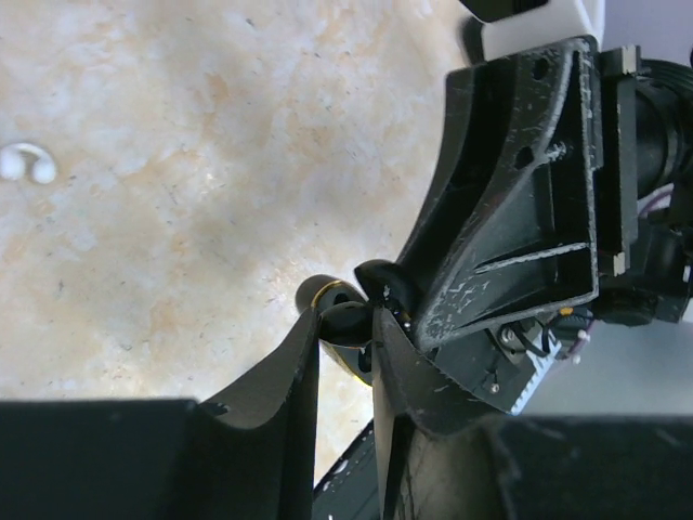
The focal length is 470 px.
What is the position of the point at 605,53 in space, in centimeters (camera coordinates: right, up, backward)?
(9.4, 7.5, -16.7)

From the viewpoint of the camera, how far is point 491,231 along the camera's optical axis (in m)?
0.180

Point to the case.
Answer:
[327,290]

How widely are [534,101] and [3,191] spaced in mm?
278

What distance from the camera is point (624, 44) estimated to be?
566 mm

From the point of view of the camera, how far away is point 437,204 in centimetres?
20.5

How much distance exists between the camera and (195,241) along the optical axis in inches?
12.45

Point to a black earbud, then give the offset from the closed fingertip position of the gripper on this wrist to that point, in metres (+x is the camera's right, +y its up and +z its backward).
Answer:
(349, 316), offset (0.001, 0.001, 0.001)

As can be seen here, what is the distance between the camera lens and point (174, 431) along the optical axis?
0.037 metres

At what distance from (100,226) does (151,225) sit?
0.029 metres

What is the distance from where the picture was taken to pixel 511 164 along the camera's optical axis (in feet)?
0.582

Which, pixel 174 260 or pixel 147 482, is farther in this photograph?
pixel 174 260

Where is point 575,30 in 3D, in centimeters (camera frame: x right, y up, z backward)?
(9.1, 9.1, -18.4)

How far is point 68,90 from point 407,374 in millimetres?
285

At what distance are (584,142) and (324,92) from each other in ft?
0.790

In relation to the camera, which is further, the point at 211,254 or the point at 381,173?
the point at 381,173

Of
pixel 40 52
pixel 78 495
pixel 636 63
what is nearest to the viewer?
pixel 78 495

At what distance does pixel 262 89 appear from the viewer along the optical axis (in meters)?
0.343

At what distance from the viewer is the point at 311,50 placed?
0.364m
